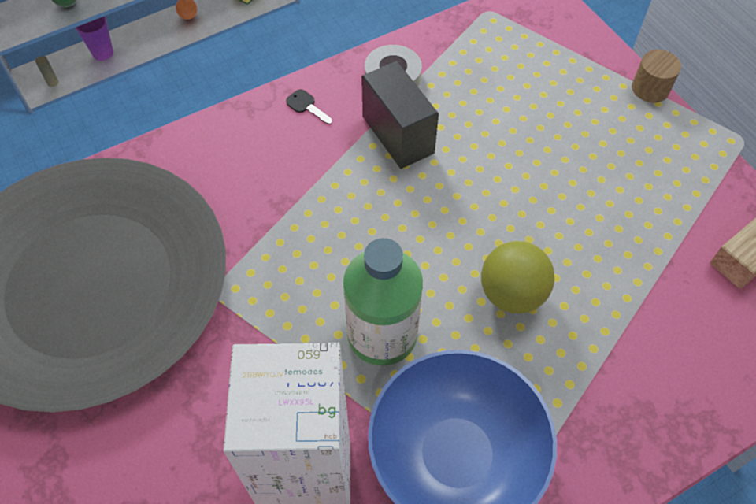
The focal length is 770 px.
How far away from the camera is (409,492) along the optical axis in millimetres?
624

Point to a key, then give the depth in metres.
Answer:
[305,104], 0.850 metres

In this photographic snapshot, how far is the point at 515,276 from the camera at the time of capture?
2.202ft

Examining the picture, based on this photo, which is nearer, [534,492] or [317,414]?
[317,414]

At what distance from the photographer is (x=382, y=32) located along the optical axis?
2.197 m

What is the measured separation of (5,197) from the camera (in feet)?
2.506

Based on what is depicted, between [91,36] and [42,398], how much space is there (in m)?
1.611

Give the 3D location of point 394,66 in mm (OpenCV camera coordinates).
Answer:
(17, -191, 792)

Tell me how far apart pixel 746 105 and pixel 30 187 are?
950 mm

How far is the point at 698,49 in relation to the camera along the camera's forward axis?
1.138 metres

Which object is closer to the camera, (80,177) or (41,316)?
(41,316)

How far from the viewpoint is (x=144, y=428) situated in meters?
0.666

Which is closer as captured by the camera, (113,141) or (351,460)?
(351,460)

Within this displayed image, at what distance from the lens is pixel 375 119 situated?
31.83 inches

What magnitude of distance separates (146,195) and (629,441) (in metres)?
0.513

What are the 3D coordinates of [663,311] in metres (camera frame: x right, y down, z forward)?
(0.269, 0.056, 0.725)

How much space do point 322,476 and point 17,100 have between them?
74.89 inches

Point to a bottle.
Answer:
(383, 303)

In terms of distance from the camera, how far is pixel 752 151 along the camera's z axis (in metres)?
1.133
